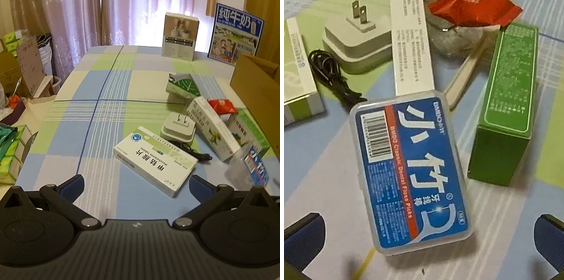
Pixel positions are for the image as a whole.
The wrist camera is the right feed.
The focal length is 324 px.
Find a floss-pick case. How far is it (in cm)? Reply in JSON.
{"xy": [411, 171], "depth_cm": 16.8}
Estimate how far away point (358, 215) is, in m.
0.201
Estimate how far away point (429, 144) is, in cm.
17.2
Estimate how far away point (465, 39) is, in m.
0.269
